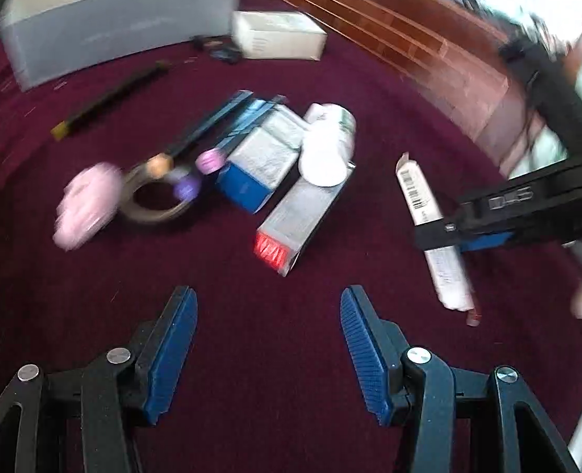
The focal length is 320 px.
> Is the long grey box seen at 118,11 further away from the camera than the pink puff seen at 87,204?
Yes.
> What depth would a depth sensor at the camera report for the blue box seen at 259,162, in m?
0.20 m.
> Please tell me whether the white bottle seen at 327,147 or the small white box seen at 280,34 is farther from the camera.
The small white box.
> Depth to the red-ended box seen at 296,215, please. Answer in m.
0.19 m.
